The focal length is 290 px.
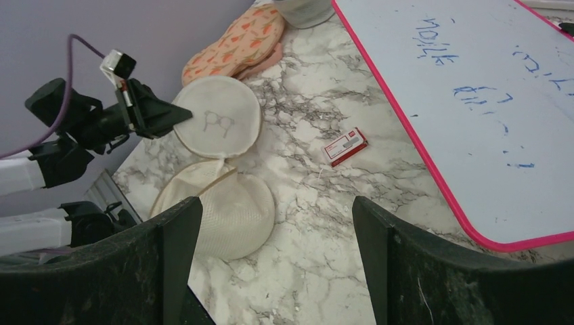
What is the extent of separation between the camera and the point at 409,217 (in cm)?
41.5

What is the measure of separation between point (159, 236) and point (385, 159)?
421mm

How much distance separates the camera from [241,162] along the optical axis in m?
0.605

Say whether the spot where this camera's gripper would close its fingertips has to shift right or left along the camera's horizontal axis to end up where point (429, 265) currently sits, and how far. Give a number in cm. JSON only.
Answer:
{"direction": "right", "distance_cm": 4.0}

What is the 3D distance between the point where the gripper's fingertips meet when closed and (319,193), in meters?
0.353

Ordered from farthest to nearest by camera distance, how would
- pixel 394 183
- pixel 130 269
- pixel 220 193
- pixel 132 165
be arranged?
pixel 132 165 > pixel 220 193 > pixel 394 183 > pixel 130 269

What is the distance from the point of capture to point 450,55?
35.8cm

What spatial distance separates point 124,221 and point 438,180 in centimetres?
67.7

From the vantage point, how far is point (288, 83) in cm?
64.8

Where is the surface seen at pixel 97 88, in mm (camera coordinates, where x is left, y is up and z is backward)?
(479, 190, -724)

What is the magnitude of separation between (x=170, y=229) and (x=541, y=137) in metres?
0.329

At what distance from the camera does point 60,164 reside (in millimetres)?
466

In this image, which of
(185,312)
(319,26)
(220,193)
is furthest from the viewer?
(319,26)

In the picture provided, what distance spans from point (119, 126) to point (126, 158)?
0.395 meters

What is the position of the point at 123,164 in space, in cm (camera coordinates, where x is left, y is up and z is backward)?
(45.2, -0.1, -79.6)

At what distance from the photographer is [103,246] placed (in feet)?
0.277

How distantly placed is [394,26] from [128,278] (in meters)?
0.427

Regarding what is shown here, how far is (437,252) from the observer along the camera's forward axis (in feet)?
0.248

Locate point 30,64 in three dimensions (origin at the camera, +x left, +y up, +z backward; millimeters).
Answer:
(555, 214, -621)

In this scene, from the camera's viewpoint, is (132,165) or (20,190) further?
(132,165)

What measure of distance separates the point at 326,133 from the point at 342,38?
0.784 ft

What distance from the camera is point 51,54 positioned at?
2.092 feet

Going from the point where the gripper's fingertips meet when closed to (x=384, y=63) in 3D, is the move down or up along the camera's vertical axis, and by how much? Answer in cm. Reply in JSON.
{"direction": "up", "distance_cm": 13.6}

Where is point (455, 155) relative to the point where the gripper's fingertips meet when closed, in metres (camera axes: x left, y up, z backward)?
(-0.154, 0.026, -0.108)

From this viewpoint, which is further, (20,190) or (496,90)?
(20,190)

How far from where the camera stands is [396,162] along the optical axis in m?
0.460
